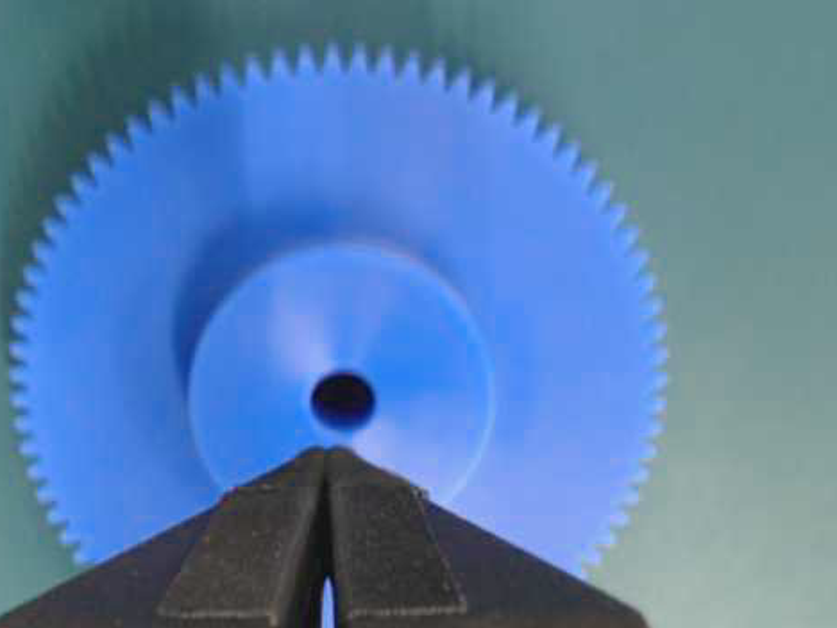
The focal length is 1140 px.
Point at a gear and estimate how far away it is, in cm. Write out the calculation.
Location: (351, 251)
Edges: (19, 301), (657, 312)
Apparent size = √((657 − 19)² + (312 − 301)²) = 638 px
Physical size ≈ 12.7 cm
Depth = focal length × physical size ÷ apparent size = 1140 × 12.7 ÷ 638 = 22.7 cm
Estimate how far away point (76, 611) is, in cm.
10.0
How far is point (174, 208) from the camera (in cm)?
22.0
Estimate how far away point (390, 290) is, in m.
0.216
